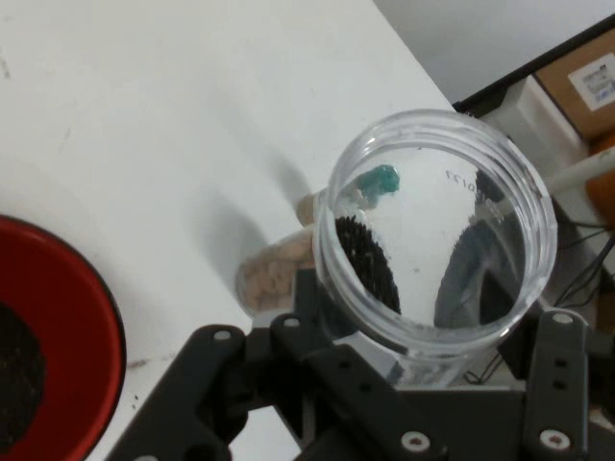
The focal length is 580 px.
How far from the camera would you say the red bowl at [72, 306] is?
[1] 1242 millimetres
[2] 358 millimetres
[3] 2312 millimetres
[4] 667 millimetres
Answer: [2]
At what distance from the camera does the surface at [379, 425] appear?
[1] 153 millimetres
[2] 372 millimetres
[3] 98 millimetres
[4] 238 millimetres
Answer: [3]
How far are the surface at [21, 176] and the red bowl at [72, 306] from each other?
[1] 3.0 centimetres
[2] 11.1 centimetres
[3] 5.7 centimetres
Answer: [2]
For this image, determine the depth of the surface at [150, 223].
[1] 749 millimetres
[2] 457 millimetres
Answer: [2]
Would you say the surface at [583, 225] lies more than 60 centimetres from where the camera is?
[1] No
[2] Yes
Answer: [2]
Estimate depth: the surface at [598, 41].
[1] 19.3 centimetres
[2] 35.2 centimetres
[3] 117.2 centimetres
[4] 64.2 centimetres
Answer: [3]
